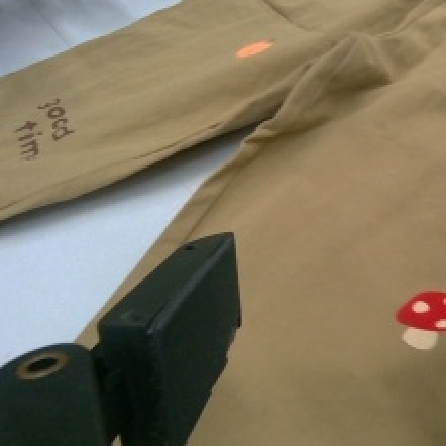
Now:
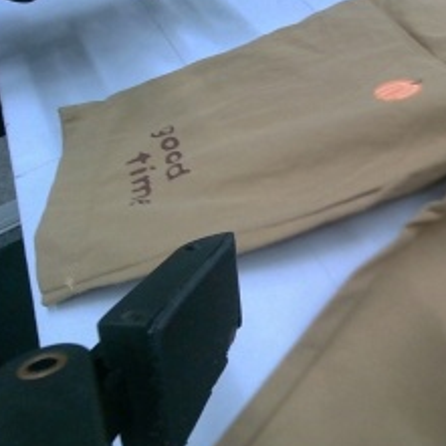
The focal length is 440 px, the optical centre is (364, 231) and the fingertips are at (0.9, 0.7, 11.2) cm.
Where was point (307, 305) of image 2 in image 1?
[170, 215]
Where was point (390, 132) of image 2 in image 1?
[245, 80]
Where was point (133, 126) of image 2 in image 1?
[20, 102]
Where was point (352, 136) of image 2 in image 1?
[212, 86]
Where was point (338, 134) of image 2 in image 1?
[200, 86]
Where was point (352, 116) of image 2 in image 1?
[214, 72]
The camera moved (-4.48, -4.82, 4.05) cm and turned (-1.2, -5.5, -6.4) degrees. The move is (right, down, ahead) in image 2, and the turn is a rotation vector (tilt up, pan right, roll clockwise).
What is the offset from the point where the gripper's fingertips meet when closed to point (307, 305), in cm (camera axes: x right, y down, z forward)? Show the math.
In image 1: (170, 215)
Lens distortion: small
Corrected for the turn = (170, 215) rotated by (1.2, 5.5, 6.4) degrees = (222, 188)
Parallax in y = 188 - 305 = -117 px
Pixels from centre = 188 - 231 = -43 px
Depth = (focal length × move down - pixels from centre × move ahead) / parallax = (440 × (-4.82) - (-43) × 4.05) / (-117) = (-2120.8 - (-174.15)) / (-117) = -1946.65 / (-117) = 16.6 cm
Right of the camera = (x - centre x) × depth / focal length = (307 - 364) × 16.6 / 440 = -2.2 cm
Down from the camera = (y - centre y) × depth / focal length = (305 - 231) × 16.6 / 440 = 2.8 cm
Offset = (right, down, depth) - fingertips = (-2.2, 2.8, 16.6) - (0.9, 0.7, 11.2) = (-3.1, 2.1, 5.4) cm
If I closed now, would that point be between the fingertips? no
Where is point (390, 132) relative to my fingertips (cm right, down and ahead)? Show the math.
In image 1: (245, 80)
Lens distortion: small
Corrected for the turn = (245, 80) rotated by (1.2, 5.5, 6.4) degrees = (306, 63)
Parallax in x = 306 - 390 = -84 px
Pixels from centre = 306 - 364 = -58 px
Depth = (focal length × move right - pixels from centre × move ahead) / parallax = (440 × (-4.48) - (-58) × 4.05) / (-84) = (-1971.2 - (-234.9)) / (-84) = -1736.3 / (-84) = 20.7 cm
Right of the camera = (x - centre x) × depth / focal length = (390 - 364) × 20.7 / 440 = 1.2 cm
Down from the camera = (y - centre y) × depth / focal length = (132 - 231) × 20.7 / 440 = -4.7 cm
Offset = (right, down, depth) - fingertips = (1.2, -4.7, 20.7) - (0.9, 0.7, 11.2) = (0.3, -5.4, 9.5) cm
If I closed now, would that point be between the fingertips? no
